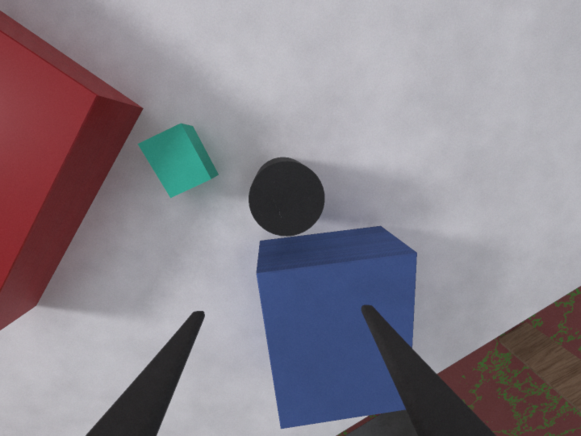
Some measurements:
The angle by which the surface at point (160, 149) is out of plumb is 90°.
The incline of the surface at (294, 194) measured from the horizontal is 0°.
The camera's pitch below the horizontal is 73°.
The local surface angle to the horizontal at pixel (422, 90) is 0°.
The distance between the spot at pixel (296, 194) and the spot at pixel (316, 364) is 4.4 in.
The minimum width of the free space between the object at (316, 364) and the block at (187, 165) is 2.2 in.
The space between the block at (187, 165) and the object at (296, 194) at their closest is 1.0 in.
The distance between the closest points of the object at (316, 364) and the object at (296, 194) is 0.7 in.
